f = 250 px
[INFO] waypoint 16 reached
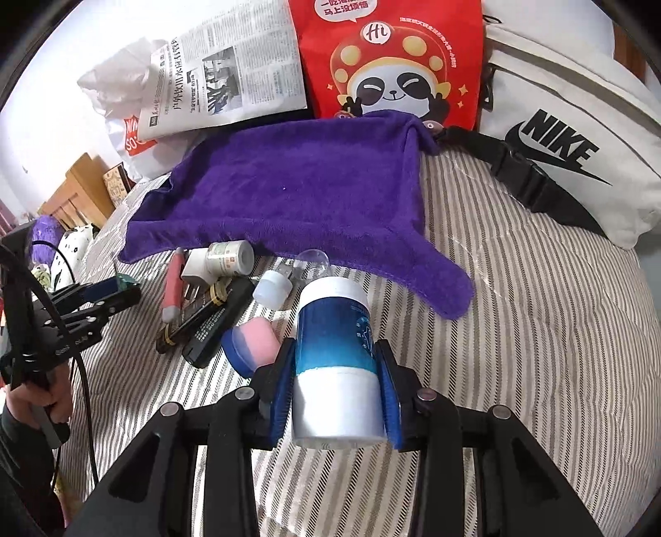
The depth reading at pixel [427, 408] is 68 millimetres.
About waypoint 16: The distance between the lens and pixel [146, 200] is 264 millimetres.
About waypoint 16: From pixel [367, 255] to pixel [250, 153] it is 275 millimetres.
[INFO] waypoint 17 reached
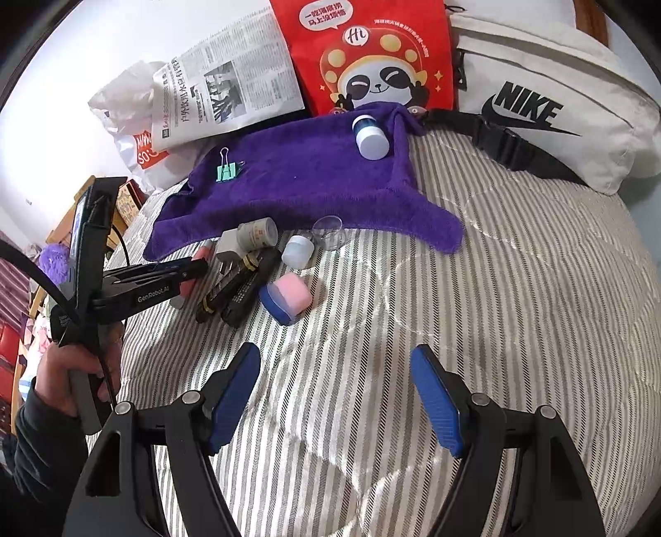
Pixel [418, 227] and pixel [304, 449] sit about 183 millimetres from each other.
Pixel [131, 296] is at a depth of 139 millimetres.
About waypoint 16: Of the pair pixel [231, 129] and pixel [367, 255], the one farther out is pixel [231, 129].
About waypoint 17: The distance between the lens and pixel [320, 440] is 138 millimetres.
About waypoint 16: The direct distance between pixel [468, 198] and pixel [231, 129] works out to 352 millimetres.
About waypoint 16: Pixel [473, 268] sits 177 millimetres from the camera.
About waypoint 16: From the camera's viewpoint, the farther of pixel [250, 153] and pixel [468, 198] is pixel [250, 153].
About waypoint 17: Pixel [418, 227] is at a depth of 194 millimetres.
